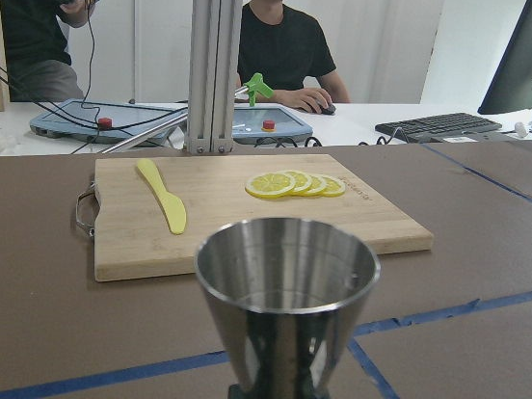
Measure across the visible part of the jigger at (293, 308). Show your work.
True size ≈ 4.1 cm
Edge pixels: (210, 308), (360, 308)
Size in pixels = 360 - 210 = 150 px
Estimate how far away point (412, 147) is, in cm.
79.1
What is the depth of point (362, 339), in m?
0.332
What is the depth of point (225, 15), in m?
0.584
